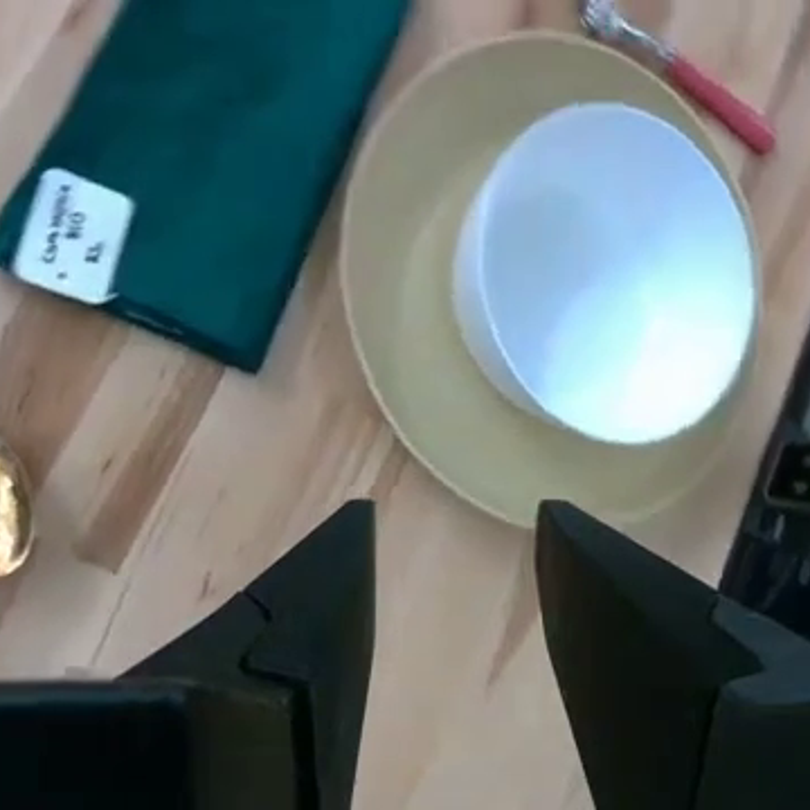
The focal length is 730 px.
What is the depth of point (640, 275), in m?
0.40
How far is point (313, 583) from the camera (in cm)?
7.6
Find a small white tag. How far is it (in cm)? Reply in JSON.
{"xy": [75, 228], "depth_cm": 29.7}
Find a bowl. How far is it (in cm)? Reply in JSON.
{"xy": [606, 291], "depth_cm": 40.3}
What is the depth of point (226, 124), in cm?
32.9
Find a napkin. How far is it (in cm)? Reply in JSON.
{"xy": [165, 203], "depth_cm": 31.6}
